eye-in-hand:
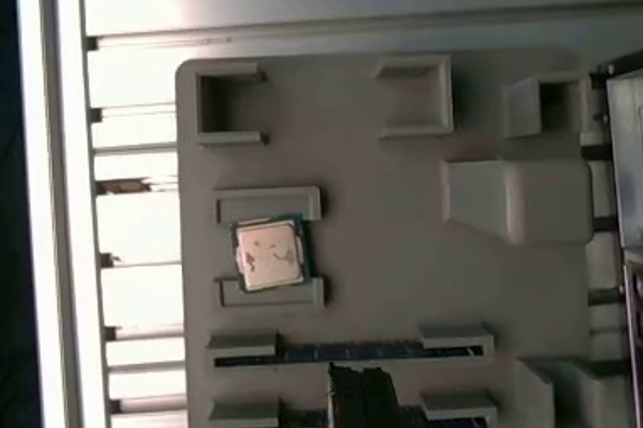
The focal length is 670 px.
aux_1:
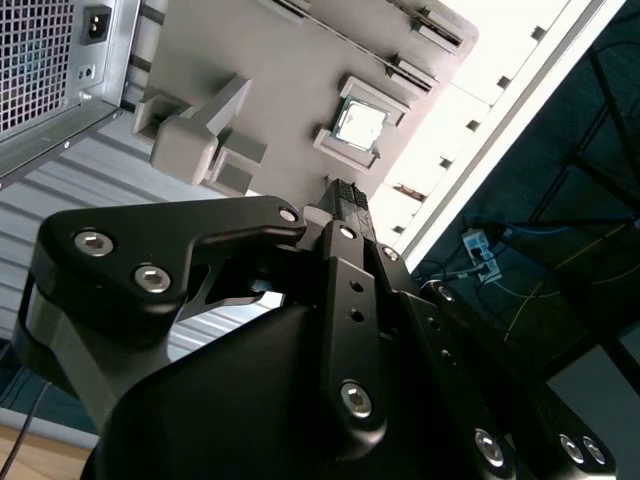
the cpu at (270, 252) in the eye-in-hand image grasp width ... 0.036 m
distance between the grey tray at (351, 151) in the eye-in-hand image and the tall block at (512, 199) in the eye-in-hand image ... 0.146 m
